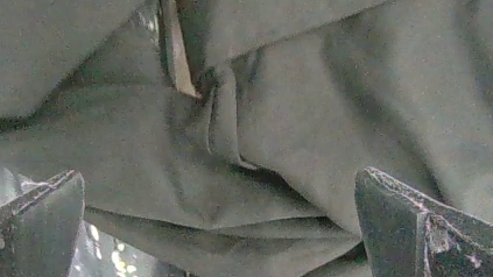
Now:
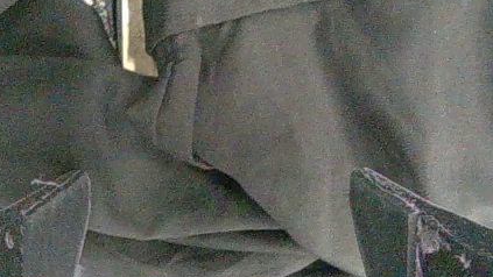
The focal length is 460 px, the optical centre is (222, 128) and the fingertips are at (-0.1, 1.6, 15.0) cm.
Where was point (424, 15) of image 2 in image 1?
[406, 26]
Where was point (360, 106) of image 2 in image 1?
[366, 104]
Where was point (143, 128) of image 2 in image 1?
[199, 138]
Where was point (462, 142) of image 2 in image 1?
[457, 121]
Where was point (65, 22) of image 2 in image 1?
[131, 61]
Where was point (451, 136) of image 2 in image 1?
[447, 118]
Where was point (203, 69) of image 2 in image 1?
[238, 89]
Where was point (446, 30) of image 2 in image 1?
[426, 35]
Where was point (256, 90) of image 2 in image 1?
[282, 101]
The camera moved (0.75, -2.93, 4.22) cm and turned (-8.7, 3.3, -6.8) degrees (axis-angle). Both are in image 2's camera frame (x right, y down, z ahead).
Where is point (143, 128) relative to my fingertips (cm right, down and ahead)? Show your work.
Match in image 1: (199, 138)
Lens distortion: small
Corrected for the turn = (199, 138) rotated by (8.7, -3.3, 6.8) degrees = (175, 63)
Parallax in y = 63 - 128 = -65 px
Pixels from centre = 63 - 128 = -65 px
Depth = (focal length × move down - pixels from centre × move ahead) / parallax = (460 × (-2.93) - (-65) × 4.22) / (-65) = (-1347.8 - (-274.3)) / (-65) = -1073.5 / (-65) = 16.5 cm
Right of the camera = (x - centre x) × depth / focal length = (143 - 222) × 16.5 / 460 = -2.8 cm
Down from the camera = (y - centre y) × depth / focal length = (128 - 128) × 16.5 / 460 = 0.0 cm
From the fingertips = (right, down, depth) - fingertips = (-2.8, 0.0, 16.5) - (-0.1, 1.6, 15.0) = (-2.7, -1.6, 1.5) cm
Between the fingers? no
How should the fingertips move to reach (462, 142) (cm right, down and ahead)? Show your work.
Match in image 1: (457, 121)
Lens distortion: small
Corrected for the turn = (457, 121) rotated by (8.7, -3.3, 6.8) degrees = (430, 78)
Parallax in y = 78 - 142 = -64 px
Pixels from centre = 78 - 128 = -50 px
Depth = (focal length × move down - pixels from centre × move ahead) / parallax = (460 × (-2.93) - (-50) × 4.22) / (-64) = (-1347.8 - (-211)) / (-64) = -1136.8 / (-64) = 17.8 cm
Right of the camera = (x - centre x) × depth / focal length = (462 - 222) × 17.8 / 460 = 9.3 cm
Down from the camera = (y - centre y) × depth / focal length = (142 - 128) × 17.8 / 460 = 0.5 cm
From the fingertips = (right, down, depth) - fingertips = (9.3, 0.5, 17.8) - (-0.1, 1.6, 15.0) = (9.4, -1.1, 2.8) cm
Between the fingers? no
